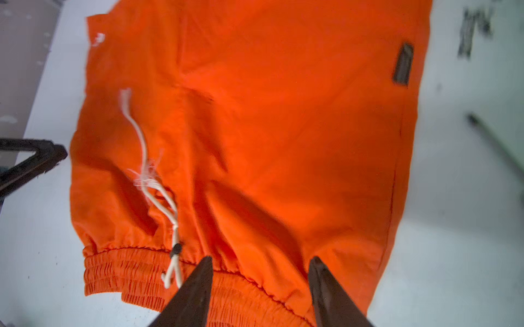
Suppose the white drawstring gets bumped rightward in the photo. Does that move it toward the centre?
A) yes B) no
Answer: A)
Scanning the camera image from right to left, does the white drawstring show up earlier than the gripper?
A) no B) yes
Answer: A)
